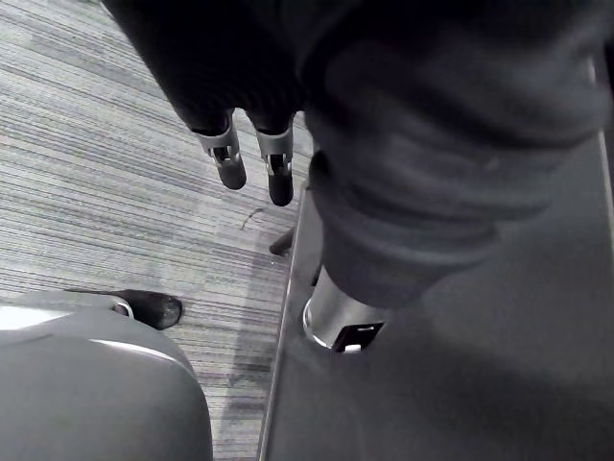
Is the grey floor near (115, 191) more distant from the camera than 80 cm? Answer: no
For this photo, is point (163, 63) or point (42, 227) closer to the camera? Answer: point (163, 63)
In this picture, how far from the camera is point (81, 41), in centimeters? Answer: about 53.7 cm
